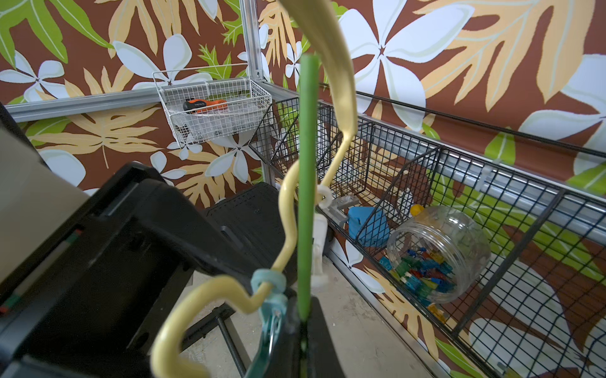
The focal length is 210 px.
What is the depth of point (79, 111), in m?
0.49
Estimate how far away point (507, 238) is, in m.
0.26
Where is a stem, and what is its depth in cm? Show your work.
Location: (306, 196)
Endpoints: (304, 324), (309, 55)
Size in the image = √((309 - 304)² + (324 - 55)²) = 269 px
Real size ≈ 8.1 cm
Distance = focal length × real size / size in the image = 210 × 8.1 / 269 = 6.3 cm
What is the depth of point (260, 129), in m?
0.79
